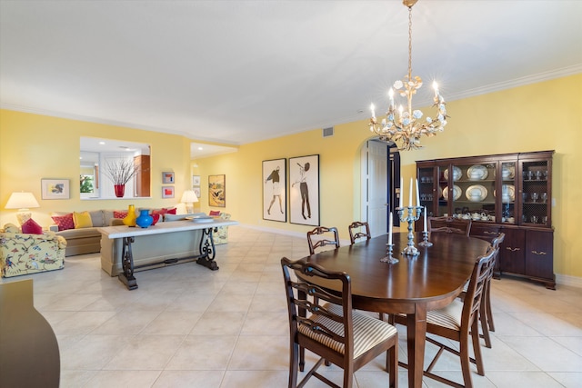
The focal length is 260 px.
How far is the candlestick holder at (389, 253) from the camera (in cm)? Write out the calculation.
Edge pixels: (389, 243), (389, 264)
Real span ≈ 14.7 cm
Apparent span = 264 − 243 = 21 px
Depth = focal length × real span ÷ apparent span = 260 × 14.7 ÷ 21 = 182.0 cm
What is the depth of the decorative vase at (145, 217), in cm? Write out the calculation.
Edge pixels: (144, 209), (144, 228)
Real span ≈ 26.1 cm
Apparent span = 228 − 209 = 19 px
Depth = focal length × real span ÷ apparent span = 260 × 26.1 ÷ 19 = 357.2 cm
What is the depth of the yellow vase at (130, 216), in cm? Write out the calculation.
Edge pixels: (131, 204), (129, 226)
Real span ≈ 32.1 cm
Apparent span = √((131 − 129)² + (226 − 204)²) = 22 px
Depth = focal length × real span ÷ apparent span = 260 × 32.1 ÷ 22 = 379.4 cm
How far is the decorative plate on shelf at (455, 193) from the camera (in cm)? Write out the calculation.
Edge pixels: (442, 192), (462, 192)
Real span ≈ 30.9 cm
Apparent span = 462 − 442 = 20 px
Depth = focal length × real span ÷ apparent span = 260 × 30.9 ÷ 20 = 401.7 cm
